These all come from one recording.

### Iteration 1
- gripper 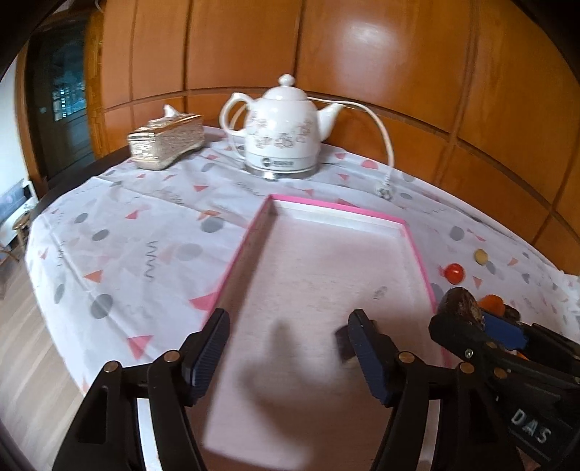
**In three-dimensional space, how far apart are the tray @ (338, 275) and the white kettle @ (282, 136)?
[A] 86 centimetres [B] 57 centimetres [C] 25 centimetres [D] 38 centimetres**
[C] 25 centimetres

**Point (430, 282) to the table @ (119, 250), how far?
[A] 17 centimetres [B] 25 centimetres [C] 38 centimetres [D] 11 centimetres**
[C] 38 centimetres

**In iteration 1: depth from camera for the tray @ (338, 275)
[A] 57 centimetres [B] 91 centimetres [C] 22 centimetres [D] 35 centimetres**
[C] 22 centimetres


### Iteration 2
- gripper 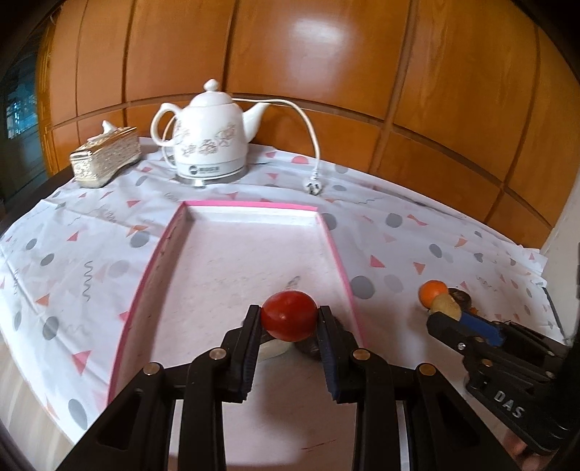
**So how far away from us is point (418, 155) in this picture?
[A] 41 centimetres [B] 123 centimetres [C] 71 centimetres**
[A] 41 centimetres

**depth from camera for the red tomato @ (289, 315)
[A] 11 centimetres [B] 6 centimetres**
[A] 11 centimetres

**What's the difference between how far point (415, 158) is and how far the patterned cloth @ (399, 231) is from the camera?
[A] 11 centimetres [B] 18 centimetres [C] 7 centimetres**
[C] 7 centimetres

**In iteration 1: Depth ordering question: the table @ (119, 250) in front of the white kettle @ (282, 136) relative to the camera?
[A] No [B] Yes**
[B] Yes

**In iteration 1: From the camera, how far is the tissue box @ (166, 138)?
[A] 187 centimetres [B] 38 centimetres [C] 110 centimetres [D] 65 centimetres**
[B] 38 centimetres


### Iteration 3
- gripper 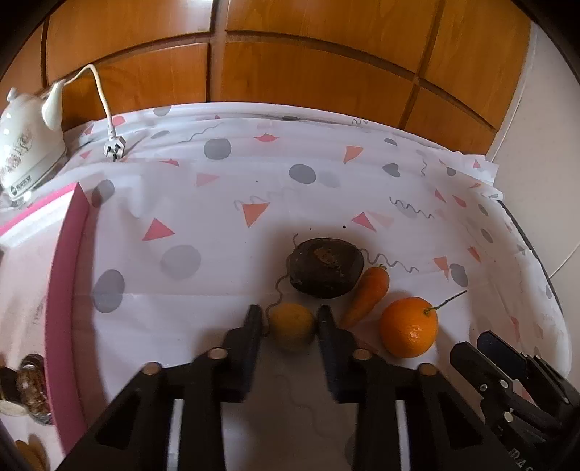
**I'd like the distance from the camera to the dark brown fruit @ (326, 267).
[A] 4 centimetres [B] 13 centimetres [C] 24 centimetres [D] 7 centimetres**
[B] 13 centimetres

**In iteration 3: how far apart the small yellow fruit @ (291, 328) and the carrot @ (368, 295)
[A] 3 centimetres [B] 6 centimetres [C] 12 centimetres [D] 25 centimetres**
[B] 6 centimetres

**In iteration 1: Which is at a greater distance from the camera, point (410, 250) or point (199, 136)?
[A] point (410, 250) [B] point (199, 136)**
[B] point (199, 136)

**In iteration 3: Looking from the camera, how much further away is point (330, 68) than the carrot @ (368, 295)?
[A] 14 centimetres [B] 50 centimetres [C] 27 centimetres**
[A] 14 centimetres

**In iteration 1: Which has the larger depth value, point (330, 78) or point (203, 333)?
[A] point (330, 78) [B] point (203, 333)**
[A] point (330, 78)

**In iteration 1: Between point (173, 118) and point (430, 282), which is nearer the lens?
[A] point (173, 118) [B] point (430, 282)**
[B] point (430, 282)

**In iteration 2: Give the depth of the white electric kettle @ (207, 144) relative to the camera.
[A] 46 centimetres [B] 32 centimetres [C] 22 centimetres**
[B] 32 centimetres

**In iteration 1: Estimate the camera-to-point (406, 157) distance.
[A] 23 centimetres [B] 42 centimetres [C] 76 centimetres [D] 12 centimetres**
[B] 42 centimetres

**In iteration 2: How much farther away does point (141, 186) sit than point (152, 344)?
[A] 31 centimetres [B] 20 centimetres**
[B] 20 centimetres

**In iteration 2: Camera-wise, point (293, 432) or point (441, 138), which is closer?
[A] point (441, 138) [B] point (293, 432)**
[B] point (293, 432)

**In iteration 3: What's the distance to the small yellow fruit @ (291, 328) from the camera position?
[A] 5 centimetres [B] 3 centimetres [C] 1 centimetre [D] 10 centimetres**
[D] 10 centimetres

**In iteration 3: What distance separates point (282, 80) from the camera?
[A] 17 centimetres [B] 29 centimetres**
[B] 29 centimetres

